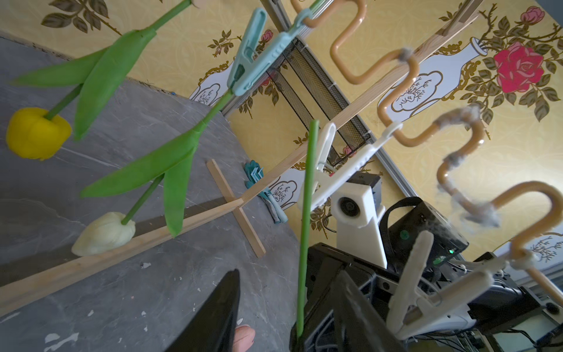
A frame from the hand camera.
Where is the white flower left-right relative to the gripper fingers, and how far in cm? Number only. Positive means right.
-16.4

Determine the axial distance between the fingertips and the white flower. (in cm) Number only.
7.3

